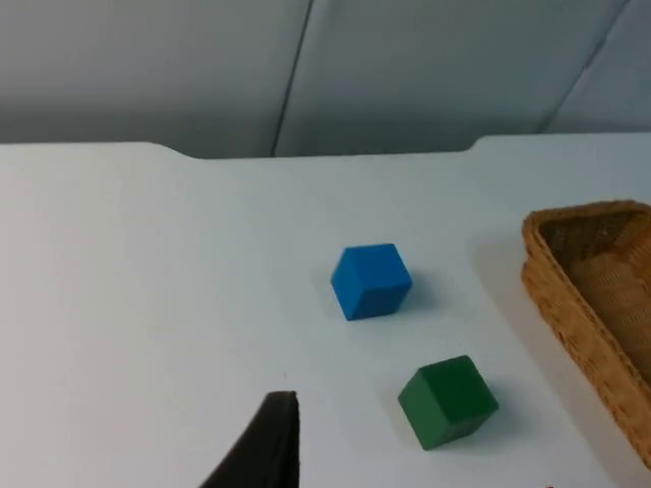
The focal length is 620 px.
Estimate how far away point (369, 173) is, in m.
0.73
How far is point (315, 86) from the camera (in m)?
0.72
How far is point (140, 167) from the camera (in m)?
0.64
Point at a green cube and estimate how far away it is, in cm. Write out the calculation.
Location: (446, 401)
Edges: (408, 419), (483, 381)
Size in pixels = sqrt((483 - 408)**2 + (419 - 381)**2) = 84 px
True size ~ 6.7 cm
Distance from the camera = focal length * true size / size in pixels = 620 * 6.7 / 84 = 49.5 cm
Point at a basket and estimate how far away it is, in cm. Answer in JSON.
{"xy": [586, 271], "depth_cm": 68.8}
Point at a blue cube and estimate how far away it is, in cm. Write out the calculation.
Location: (371, 280)
Edges: (333, 286), (409, 274)
Size in pixels = sqrt((409 - 333)**2 + (286 - 274)**2) = 77 px
True size ~ 7.2 cm
Distance from the camera = focal length * true size / size in pixels = 620 * 7.2 / 77 = 58.0 cm
